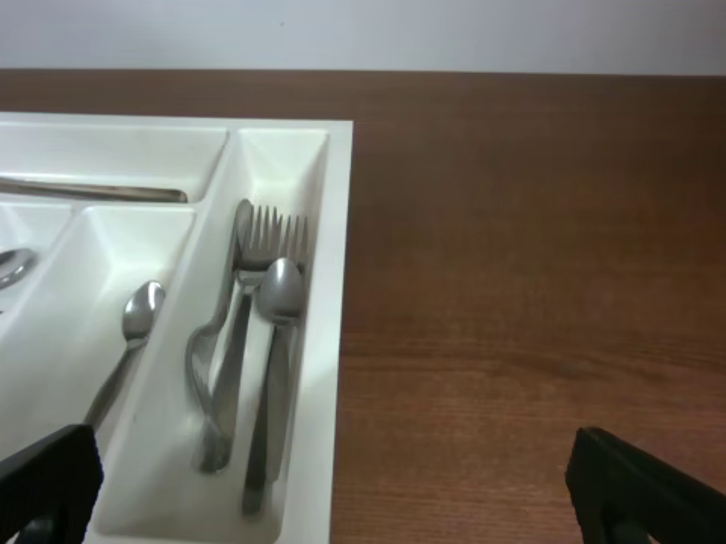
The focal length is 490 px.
What's the range from the camera to the point at 230,47?

56.3 centimeters

Need depth of the point at 330,361 from the camera.

23.7 centimeters

Along the viewing direction, how far away is the point at 496,156?

46.1 centimeters

please estimate depth for the point at 266,399

26.8 centimeters

Is the point at 422,106 located more distant from the camera compared to the point at 493,206? Reply YES or NO.

YES

What's the camera depth reading for the point at 365,142?

47.1 centimeters

